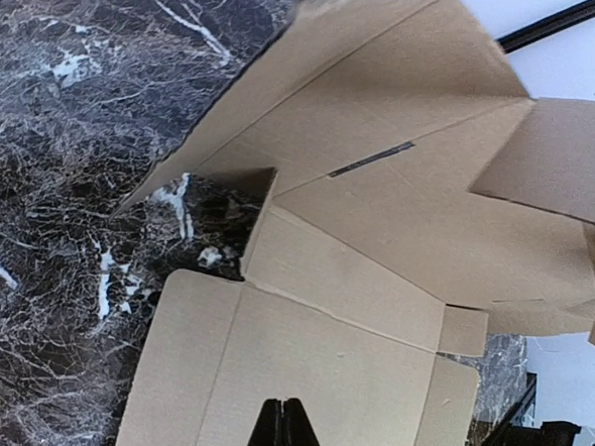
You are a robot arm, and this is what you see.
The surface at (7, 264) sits 142 millimetres from the camera.
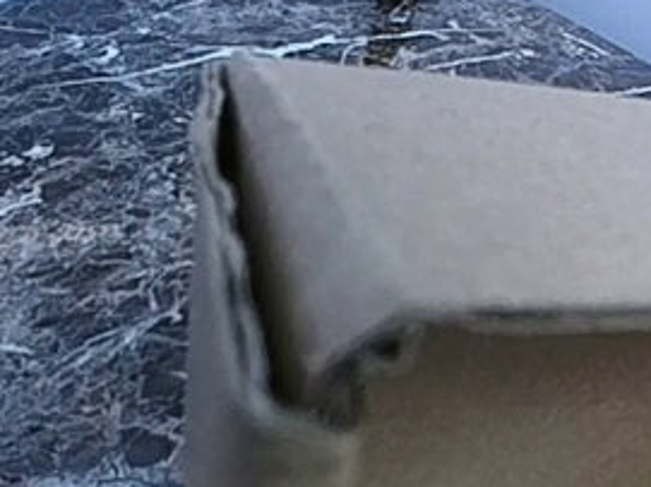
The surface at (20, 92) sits 399 millimetres from the camera.
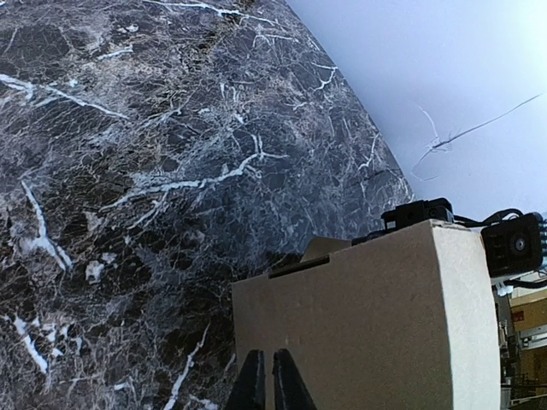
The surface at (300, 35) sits 532 millimetres from the camera.
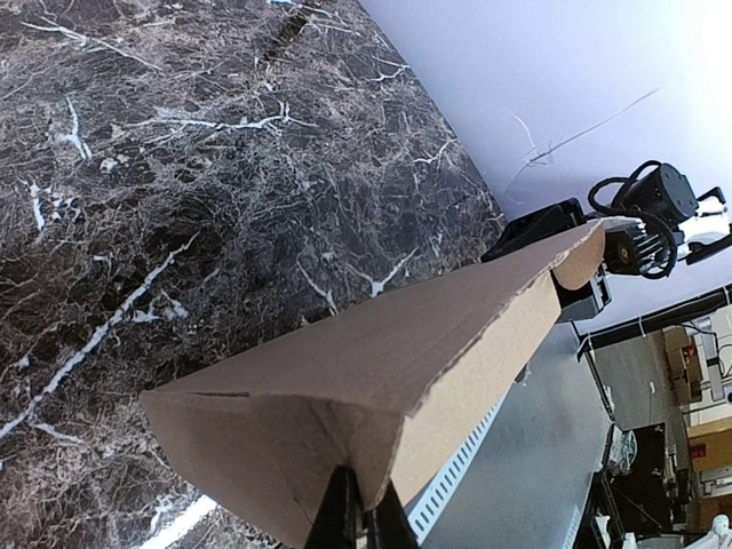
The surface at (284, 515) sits 114 millimetres from the camera.
